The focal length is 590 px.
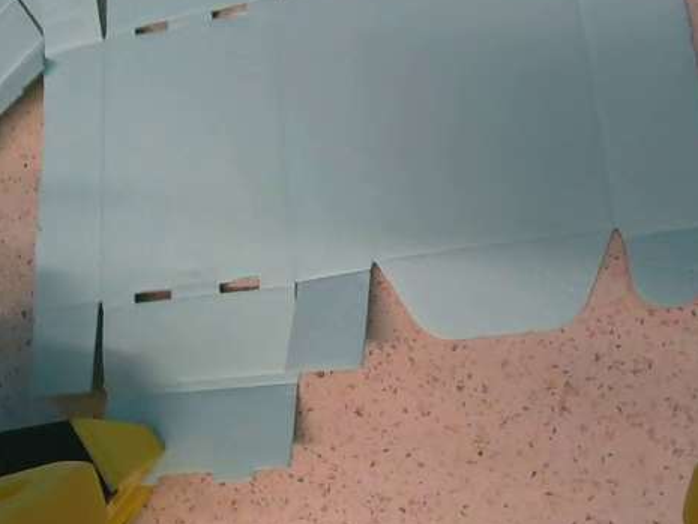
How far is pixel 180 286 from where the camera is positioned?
11.65 inches

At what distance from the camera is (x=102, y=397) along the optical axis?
11.84 inches

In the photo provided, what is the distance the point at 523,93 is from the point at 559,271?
7.9 cm

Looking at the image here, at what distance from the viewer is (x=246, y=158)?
0.295 meters

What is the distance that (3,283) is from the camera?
1.103ft

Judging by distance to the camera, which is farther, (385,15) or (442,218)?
(385,15)

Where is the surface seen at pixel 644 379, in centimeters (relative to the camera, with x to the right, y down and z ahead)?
(11.4, 4.5, 21.8)

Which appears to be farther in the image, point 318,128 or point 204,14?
point 204,14

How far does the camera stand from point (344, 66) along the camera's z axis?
0.285 metres

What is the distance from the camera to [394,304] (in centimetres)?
25.7

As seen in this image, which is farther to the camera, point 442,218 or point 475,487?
point 442,218

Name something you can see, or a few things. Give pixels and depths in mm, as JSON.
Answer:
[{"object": "box", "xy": [352, 134], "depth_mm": 278}]

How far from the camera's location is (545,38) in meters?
0.253

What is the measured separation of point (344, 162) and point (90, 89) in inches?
6.43

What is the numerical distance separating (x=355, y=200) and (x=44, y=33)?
0.228 metres

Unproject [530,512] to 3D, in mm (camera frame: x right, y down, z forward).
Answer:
(71, 98, 224)

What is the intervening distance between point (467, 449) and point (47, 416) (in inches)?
8.58

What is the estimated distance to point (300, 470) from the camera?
10.18 inches
